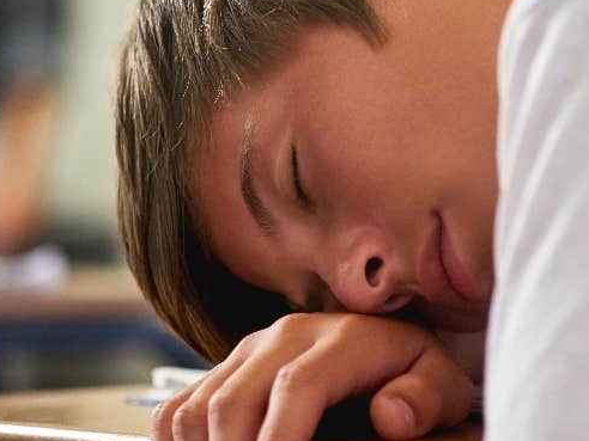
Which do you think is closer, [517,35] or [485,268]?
[517,35]

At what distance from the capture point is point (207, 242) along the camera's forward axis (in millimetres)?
818

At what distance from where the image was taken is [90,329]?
73.4 inches

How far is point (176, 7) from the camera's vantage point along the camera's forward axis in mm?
812

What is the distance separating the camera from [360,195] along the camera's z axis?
0.73 metres

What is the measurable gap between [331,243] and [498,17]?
0.12 metres

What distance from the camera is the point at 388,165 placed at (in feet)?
2.37

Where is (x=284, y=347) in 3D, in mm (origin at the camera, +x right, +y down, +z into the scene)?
(-4, 51, 702)

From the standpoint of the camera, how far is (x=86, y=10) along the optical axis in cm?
386

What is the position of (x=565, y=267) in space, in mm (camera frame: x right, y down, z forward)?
(79, 14, 517)

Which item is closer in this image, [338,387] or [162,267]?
[338,387]

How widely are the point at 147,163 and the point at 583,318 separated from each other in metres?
0.34

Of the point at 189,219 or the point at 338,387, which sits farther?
the point at 189,219

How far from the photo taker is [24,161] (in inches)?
144

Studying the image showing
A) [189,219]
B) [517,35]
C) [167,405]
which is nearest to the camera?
[517,35]

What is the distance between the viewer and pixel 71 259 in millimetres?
3779

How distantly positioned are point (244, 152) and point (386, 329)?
0.32 ft

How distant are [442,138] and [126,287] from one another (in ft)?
4.73

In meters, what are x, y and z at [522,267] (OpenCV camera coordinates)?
(0.07, 0.01, 0.53)

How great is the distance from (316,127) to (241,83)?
0.04 meters

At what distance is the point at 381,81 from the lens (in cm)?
72

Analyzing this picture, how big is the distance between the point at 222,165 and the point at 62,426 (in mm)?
133

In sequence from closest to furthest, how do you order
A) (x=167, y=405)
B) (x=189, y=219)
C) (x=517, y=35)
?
(x=517, y=35)
(x=167, y=405)
(x=189, y=219)
